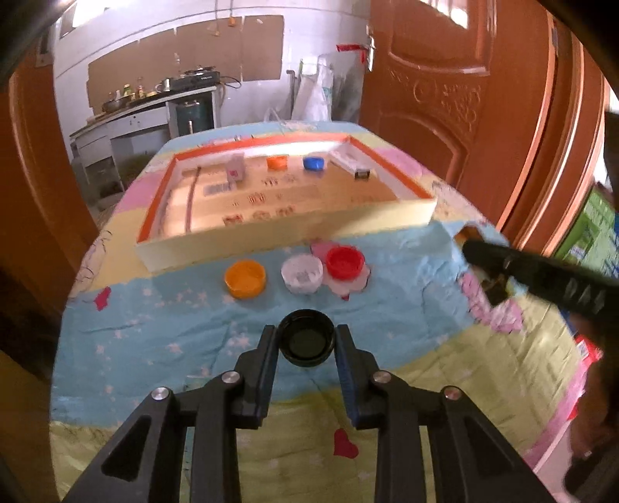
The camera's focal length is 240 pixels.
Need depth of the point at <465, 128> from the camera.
0.464 m
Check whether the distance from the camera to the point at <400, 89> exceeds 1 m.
no
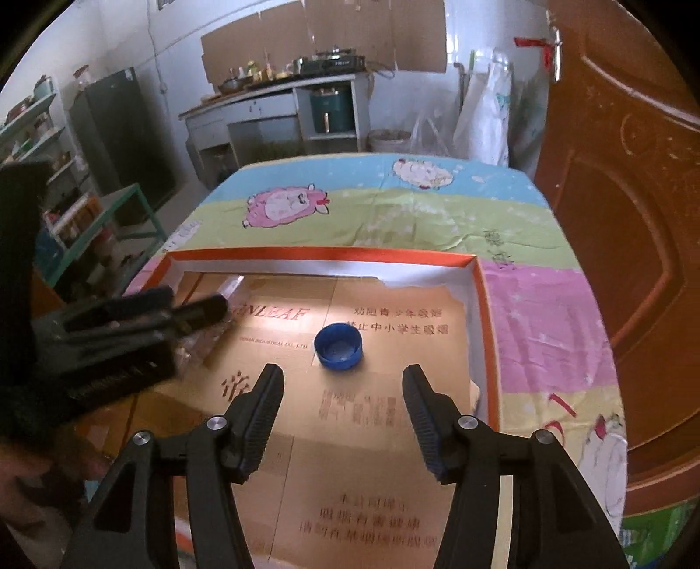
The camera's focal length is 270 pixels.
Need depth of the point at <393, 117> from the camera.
1.509 m
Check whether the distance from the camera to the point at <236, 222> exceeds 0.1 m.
yes
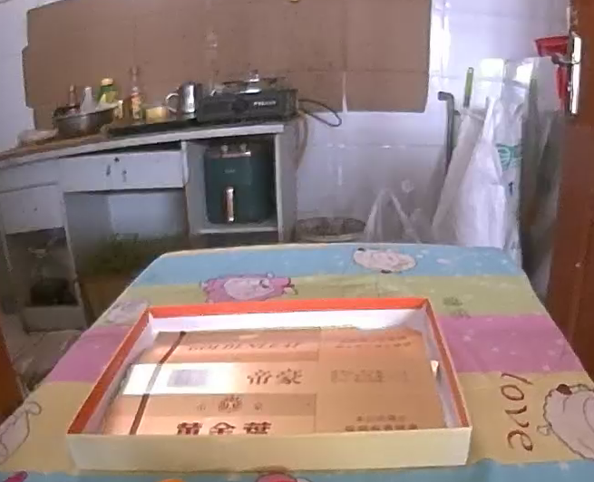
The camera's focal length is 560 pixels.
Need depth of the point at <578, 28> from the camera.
1.036 m
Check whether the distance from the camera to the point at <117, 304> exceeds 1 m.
no
